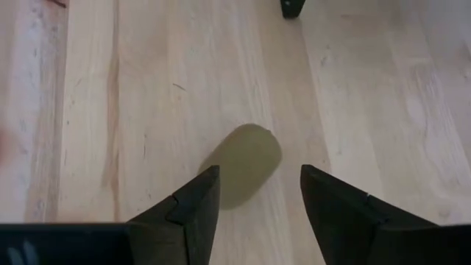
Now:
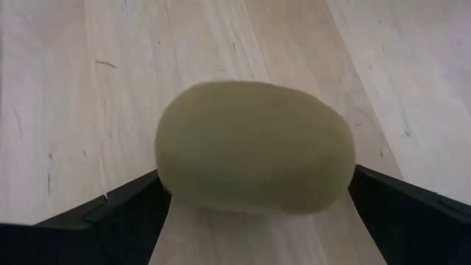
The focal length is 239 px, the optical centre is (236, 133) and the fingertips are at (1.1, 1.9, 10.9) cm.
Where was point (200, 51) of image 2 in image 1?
[234, 89]
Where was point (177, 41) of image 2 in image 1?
[221, 80]
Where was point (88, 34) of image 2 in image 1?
[169, 66]
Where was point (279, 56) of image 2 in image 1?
[278, 99]
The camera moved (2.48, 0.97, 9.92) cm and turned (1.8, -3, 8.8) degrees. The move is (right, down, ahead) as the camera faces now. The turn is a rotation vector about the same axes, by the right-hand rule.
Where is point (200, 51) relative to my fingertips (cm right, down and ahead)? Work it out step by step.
Same point in image 1: (234, 89)
Lens distortion: small
With the camera's turn undone = (234, 89) rotated by (-1.8, 3, -8.8) degrees = (240, 97)
Parallax in y = 97 - 51 = 46 px
Pixels from centre = 97 - 133 = -36 px
Depth = (focal length · move down - pixels from centre · move ahead) / parallax = (239 · 0.97 - (-36) · 9.92) / 46 = (231.83 - (-357.12)) / 46 = 588.95 / 46 = 12.8 cm
Right of the camera = (x - centre x) · depth / focal length = (200 - 236) · 12.8 / 239 = -1.9 cm
Down from the camera = (y - centre y) · depth / focal length = (51 - 133) · 12.8 / 239 = -4.4 cm
From the fingertips = (right, down, depth) - fingertips = (-1.9, -4.4, 12.8) - (1.1, 1.9, 10.9) = (-3.0, -6.3, 1.9) cm
Between the fingers? no
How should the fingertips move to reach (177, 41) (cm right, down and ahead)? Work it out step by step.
Same point in image 1: (221, 80)
Lens distortion: small
With the camera's turn undone = (221, 80) rotated by (-1.8, 3, -8.8) degrees = (226, 90)
Parallax in x = 226 - 177 = 49 px
Pixels from centre = 226 - 236 = -10 px
Depth = (focal length · move right - pixels from centre · move ahead) / parallax = (239 · 2.48 - (-10) · 9.92) / 49 = (592.72 - (-99.2)) / 49 = 691.92 / 49 = 14.1 cm
Right of the camera = (x - centre x) · depth / focal length = (177 - 236) · 14.1 / 239 = -3.5 cm
Down from the camera = (y - centre y) · depth / focal length = (41 - 133) · 14.1 / 239 = -5.4 cm
From the fingertips = (right, down, depth) - fingertips = (-3.5, -5.4, 14.1) - (1.1, 1.9, 10.9) = (-4.6, -7.3, 3.2) cm
Between the fingers? no
